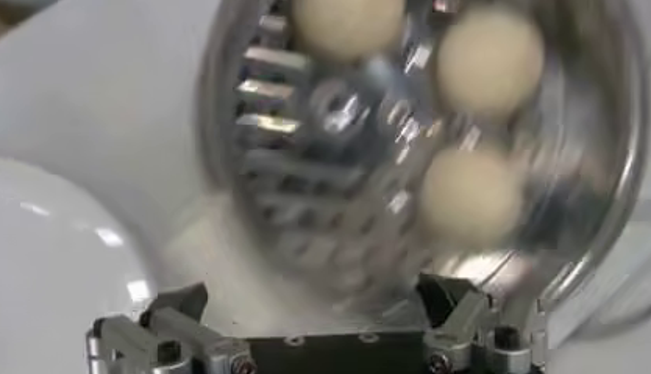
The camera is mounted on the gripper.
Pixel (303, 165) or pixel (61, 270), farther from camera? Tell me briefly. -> Pixel (61, 270) is more distant.
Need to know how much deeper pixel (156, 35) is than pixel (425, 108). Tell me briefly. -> It's 3.2 inches deeper.
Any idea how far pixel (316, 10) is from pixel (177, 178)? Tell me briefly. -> About 9.1 inches, straight-line.
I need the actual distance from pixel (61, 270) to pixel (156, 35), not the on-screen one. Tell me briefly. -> Around 9.2 inches, point to point.
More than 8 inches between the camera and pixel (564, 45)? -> yes
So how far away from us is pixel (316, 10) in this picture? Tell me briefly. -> Somewhere near 13.1 inches.
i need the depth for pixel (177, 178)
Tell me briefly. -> Depth: 19.0 inches.
